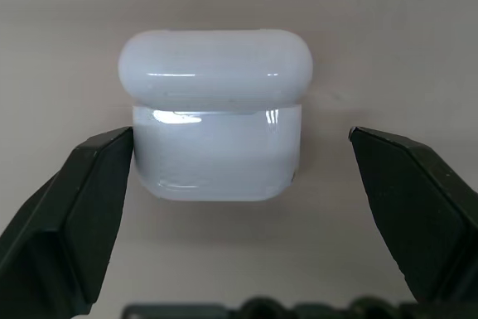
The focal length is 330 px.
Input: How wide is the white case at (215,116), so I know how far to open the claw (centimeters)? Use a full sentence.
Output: The span of the white case at (215,116) from edge to edge is 4.6 cm.
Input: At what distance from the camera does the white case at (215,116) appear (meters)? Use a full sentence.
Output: The white case at (215,116) sits 0.088 m from the camera.
